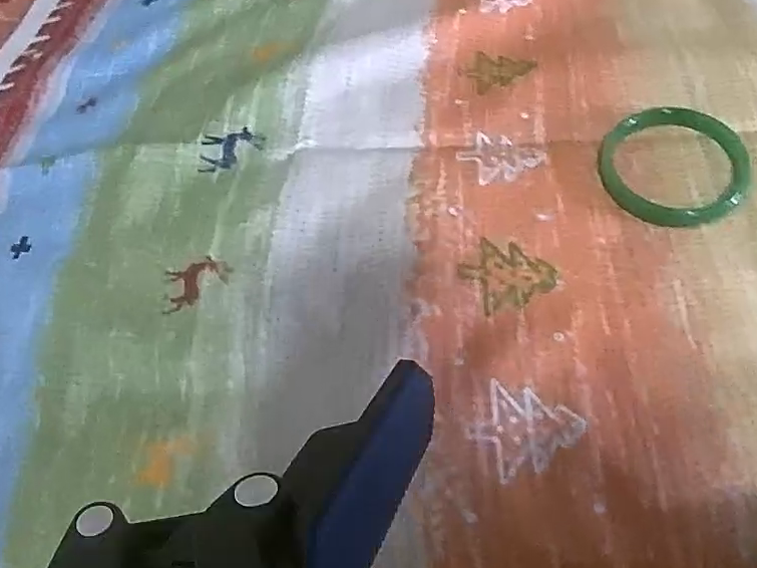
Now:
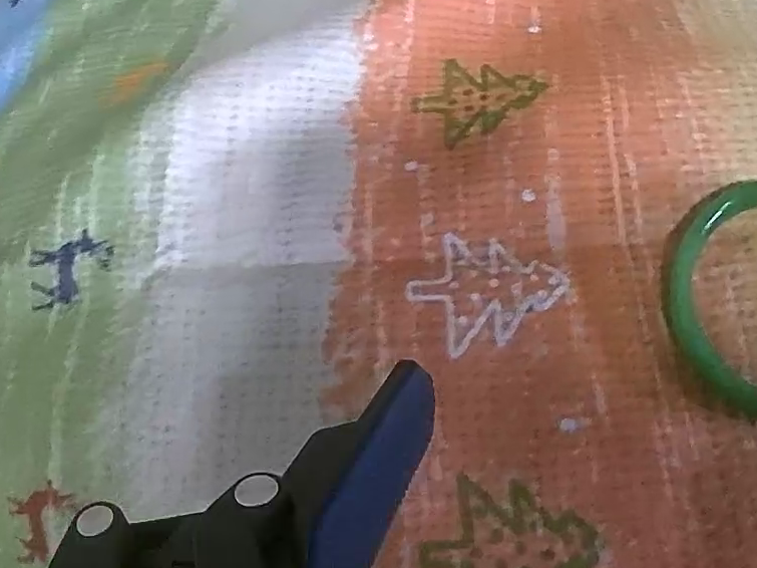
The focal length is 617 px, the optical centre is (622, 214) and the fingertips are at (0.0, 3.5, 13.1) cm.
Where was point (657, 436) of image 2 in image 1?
[591, 225]
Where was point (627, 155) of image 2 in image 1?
[581, 98]
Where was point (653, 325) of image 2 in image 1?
[591, 175]
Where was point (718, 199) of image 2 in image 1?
[633, 119]
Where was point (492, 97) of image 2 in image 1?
[505, 70]
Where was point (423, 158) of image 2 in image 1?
[465, 98]
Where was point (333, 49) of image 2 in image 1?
[410, 41]
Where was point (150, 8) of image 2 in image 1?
[273, 13]
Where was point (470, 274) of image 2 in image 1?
[491, 150]
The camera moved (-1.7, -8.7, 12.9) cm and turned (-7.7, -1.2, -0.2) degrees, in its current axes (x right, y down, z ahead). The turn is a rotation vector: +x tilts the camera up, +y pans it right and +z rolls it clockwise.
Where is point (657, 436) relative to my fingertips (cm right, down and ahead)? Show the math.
Match in image 1: (591, 225)
Lens distortion: small
Without the rotation = (591, 225) rotated by (7.7, 1.2, 0.2) degrees = (604, 142)
Shift in y = 142 − 436 = -294 px
Pixels from centre = 142 − 214 = -72 px
Depth = (focal length × move down − pixels from centre × move ahead) ÷ shift = (617 × (-8.7) − (-72) × 12.9) ÷ (-294) = (-5367.9 − (-928.8)) ÷ (-294) = -4439.1 ÷ (-294) = 15.1 cm
Right of the camera ≈ 0.9 cm
Down from the camera ≈ 5.7 cm
Offset = (right, down, depth) − fingertips = (0.9, 5.7, 15.1) − (0.0, 3.5, 13.1) = (0.9, 2.2, 2.0) cm
Between the fingers? no
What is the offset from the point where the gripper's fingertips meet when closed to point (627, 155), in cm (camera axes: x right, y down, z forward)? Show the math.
Match in image 1: (581, 98)
Lens distortion: small
Without the rotation = (581, 98) rotated by (7.7, 1.2, 0.2) degrees = (593, 9)
Shift in y = 9 − 155 = -146 px
Pixels from centre = 9 − 214 = -205 px
Depth = (focal length × move down − pixels from centre × move ahead) ÷ shift = (617 × (-8.7) − (-205) × 12.9) ÷ (-146) = (-5367.9 − (-2644.5)) ÷ (-146) = -2723.4 ÷ (-146) = 18.7 cm
Right of the camera = (x − centre x) × depth ÷ focal length = (627 − 622) × 18.7 ÷ 617 = 0.2 cm
Down from the camera = (y − centre y) × depth ÷ focal length = (155 − 214) × 18.7 ÷ 617 = -1.8 cm
Offset = (right, down, depth) − fingertips = (0.2, -1.8, 18.7) − (0.0, 3.5, 13.1) = (0.2, -5.3, 5.6) cm
Between the fingers? no
